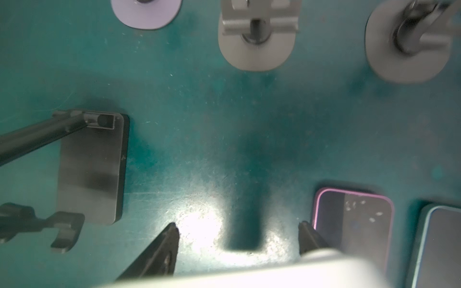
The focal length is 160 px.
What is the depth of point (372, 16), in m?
0.17
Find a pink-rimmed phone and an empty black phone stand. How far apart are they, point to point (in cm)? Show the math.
Pink-rimmed phone: at (352, 225), depth: about 16.4 cm
Empty black phone stand: at (91, 167), depth: about 17.9 cm
Offset in the image plane: about 28.2 cm
Depth offset = 17.9 - 16.4 = 1.5 cm
Straight-line distance = sqrt(offset in the image plane^2 + depth offset^2) = sqrt(28.2^2 + 1.5^2) = 28.2 cm
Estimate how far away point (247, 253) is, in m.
0.17
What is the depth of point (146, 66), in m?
0.18
